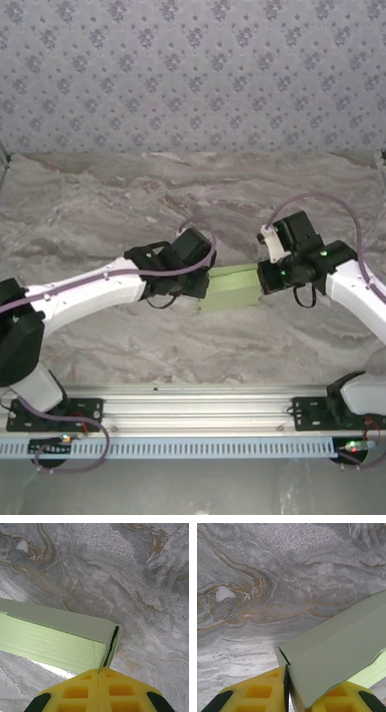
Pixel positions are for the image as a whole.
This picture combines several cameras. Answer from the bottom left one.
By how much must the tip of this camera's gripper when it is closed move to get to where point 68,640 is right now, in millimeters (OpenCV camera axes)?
(-19, -21, 4)

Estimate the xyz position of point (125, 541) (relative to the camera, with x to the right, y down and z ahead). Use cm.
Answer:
(4.3, -10.3, 20.8)

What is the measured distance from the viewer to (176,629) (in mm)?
193

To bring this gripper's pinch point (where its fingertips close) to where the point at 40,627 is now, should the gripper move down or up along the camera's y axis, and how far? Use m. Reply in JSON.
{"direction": "up", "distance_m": 0.029}

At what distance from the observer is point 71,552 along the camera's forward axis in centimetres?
22.3

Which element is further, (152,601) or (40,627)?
(152,601)

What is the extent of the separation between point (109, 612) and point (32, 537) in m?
0.165

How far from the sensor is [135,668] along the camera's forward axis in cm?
20.2

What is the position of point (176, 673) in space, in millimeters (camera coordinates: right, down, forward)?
(105, 71, 192)

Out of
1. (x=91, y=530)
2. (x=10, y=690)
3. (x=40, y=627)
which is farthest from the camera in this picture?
(x=10, y=690)

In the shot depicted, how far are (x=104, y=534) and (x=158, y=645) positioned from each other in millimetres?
168

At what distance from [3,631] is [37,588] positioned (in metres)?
0.135

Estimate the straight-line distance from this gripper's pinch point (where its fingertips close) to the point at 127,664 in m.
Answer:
0.122

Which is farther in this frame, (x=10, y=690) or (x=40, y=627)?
(x=10, y=690)

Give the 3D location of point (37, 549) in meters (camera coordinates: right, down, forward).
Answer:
(-0.087, -0.104, 0.234)

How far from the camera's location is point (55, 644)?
100mm

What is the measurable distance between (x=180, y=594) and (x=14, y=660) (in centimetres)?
25.6

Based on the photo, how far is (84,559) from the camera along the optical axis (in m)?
0.219

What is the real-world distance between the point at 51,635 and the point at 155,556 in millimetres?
173

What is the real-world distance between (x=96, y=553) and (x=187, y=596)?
13.3cm

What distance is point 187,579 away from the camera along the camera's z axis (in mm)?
192

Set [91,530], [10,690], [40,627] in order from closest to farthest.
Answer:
[40,627], [91,530], [10,690]

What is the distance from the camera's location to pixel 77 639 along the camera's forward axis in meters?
0.096

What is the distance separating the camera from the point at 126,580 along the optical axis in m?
0.207

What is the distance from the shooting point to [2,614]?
0.357ft

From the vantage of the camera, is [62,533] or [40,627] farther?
[62,533]

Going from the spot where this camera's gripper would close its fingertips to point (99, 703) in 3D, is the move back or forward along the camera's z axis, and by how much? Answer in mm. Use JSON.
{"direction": "back", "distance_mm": 36}
